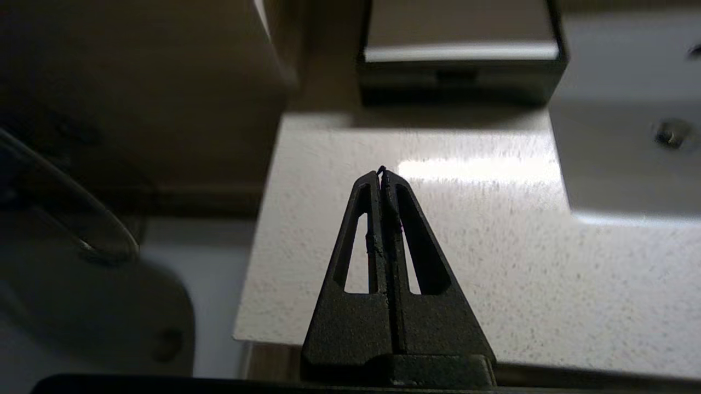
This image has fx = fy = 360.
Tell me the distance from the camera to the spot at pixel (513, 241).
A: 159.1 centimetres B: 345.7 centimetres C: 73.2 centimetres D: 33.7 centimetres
D
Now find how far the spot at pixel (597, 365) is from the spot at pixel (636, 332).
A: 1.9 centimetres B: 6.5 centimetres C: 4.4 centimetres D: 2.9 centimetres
C
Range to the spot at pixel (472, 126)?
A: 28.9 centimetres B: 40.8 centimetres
B
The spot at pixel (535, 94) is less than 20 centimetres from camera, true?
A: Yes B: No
B
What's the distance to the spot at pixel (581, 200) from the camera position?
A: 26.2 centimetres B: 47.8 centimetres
B
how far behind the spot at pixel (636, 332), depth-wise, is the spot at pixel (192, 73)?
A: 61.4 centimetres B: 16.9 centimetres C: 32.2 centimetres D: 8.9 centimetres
B
